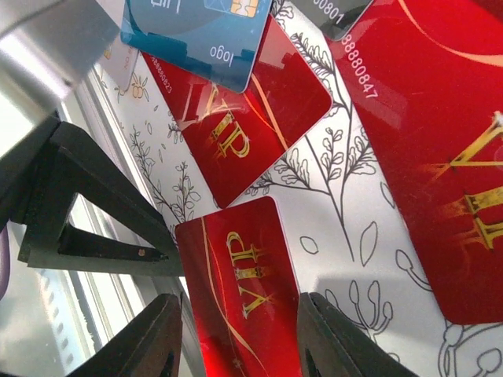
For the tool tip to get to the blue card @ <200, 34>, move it 0.7 inches left, 2.8 inches up and 2.3 inches forward.
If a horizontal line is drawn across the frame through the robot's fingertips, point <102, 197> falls above it.
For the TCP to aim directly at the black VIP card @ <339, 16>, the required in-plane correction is 0.9 inches right and 3.0 inches up.
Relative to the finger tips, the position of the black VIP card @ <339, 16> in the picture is higher.
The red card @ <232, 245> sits 1.0 inches from the gripper's fingertips.
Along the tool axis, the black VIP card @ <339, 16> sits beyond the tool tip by 0.9 inches.
